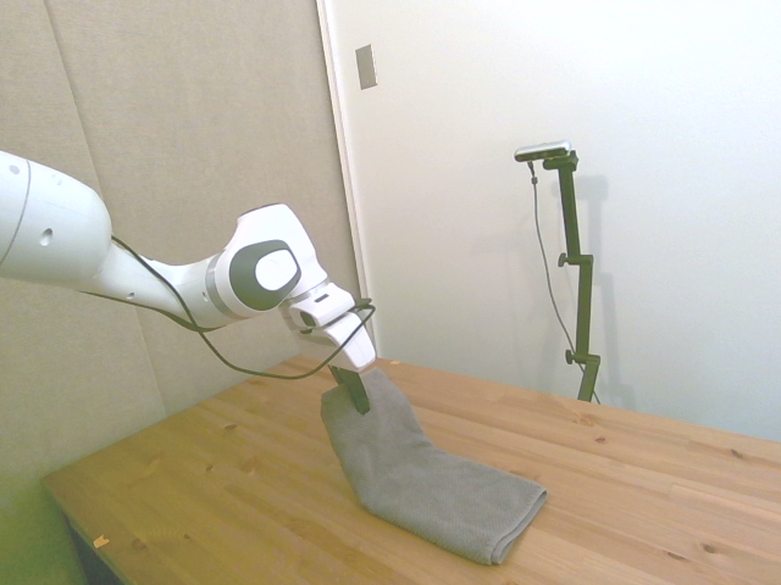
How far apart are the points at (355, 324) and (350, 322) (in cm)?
0.7
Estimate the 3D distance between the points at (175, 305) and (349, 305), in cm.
22.9
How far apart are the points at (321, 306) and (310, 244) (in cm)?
9.6
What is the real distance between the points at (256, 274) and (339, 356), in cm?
17.2
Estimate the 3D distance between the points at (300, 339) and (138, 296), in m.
0.26
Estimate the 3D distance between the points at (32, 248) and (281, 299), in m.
0.27
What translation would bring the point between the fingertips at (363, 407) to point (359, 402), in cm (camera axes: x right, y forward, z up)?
-0.5, -1.5, 1.1
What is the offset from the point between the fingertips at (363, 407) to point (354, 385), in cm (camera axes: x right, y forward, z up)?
-1.2, -2.6, 4.0
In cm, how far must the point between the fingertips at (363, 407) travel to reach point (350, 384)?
5.5
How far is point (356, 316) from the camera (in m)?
0.66
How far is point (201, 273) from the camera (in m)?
0.62
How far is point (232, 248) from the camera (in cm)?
60.6
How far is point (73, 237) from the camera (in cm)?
43.6
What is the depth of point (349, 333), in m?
0.65
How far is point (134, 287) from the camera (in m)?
0.59
